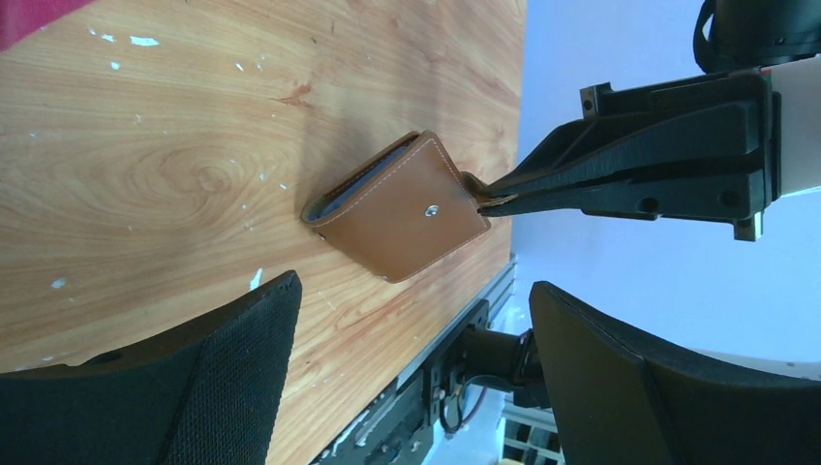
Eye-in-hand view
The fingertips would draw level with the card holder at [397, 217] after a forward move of 71mm.
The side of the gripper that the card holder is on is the left.
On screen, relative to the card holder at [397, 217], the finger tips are lower.
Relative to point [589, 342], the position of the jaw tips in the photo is higher.
